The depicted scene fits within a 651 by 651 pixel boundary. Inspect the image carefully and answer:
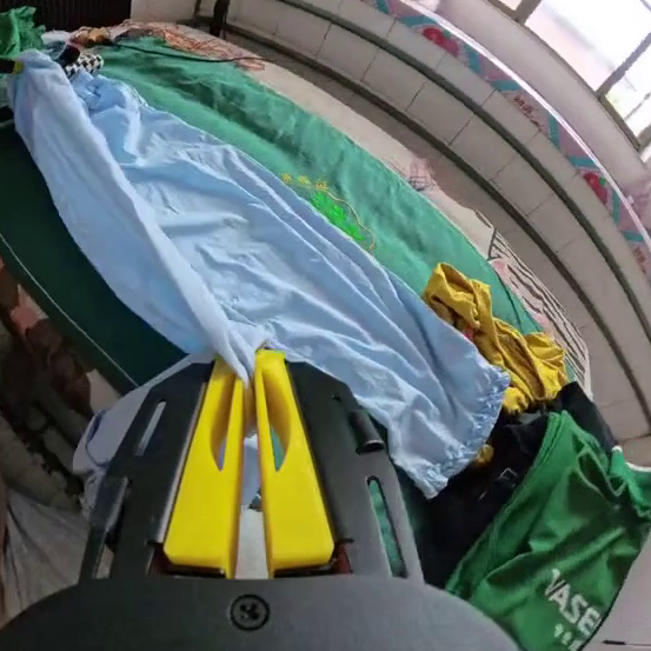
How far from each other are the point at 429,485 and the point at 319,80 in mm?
1819

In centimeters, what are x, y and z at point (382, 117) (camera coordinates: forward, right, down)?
(151.3, 31.5, -103.4)

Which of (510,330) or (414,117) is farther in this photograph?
(414,117)

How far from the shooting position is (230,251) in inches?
23.70

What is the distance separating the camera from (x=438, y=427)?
602mm

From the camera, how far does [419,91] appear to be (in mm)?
1399

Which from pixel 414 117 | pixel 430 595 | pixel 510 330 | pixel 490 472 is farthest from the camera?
pixel 414 117

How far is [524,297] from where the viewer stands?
1020 millimetres

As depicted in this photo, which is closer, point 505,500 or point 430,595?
point 430,595

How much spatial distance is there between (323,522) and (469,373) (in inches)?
25.81

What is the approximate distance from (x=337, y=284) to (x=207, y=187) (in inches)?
13.00

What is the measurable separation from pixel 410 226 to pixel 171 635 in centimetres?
92.0

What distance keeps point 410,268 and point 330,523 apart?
77.7 cm

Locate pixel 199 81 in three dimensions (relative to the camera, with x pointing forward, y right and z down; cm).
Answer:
(83.5, -34.5, -76.4)

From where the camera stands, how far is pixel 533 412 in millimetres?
683

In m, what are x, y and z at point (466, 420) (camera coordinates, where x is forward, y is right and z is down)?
(0.624, 0.286, 0.180)

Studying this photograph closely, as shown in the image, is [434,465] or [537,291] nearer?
[434,465]

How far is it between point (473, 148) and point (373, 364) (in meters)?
1.451

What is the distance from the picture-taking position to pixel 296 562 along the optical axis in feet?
0.182

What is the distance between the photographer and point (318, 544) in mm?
58

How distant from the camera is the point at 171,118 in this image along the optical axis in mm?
645

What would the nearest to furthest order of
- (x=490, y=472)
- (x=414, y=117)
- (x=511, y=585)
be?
(x=511, y=585), (x=490, y=472), (x=414, y=117)

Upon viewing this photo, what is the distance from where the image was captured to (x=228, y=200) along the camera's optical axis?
640 mm
